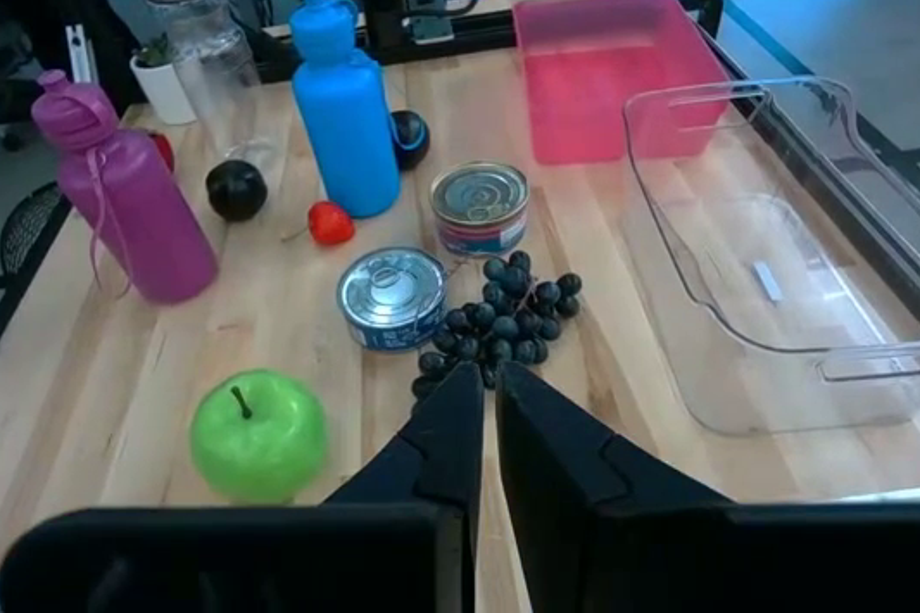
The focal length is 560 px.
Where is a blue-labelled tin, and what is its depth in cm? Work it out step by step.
Location: (390, 284)
Edges: (337, 298), (442, 298)
Size in pixels = 442 − 337 = 105 px
Real size ≈ 8.0 cm
Distance = focal length × real size / size in pixels = 560 × 8.0 / 105 = 42.7 cm
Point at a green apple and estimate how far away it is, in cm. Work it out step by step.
Location: (258, 429)
Edges: (190, 436), (325, 436)
Size in pixels = 325 − 190 = 135 px
Real size ≈ 7.7 cm
Distance = focal length × real size / size in pixels = 560 × 7.7 / 135 = 31.9 cm
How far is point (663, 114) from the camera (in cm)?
50.9
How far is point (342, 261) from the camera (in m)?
0.503
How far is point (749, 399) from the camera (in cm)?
37.0
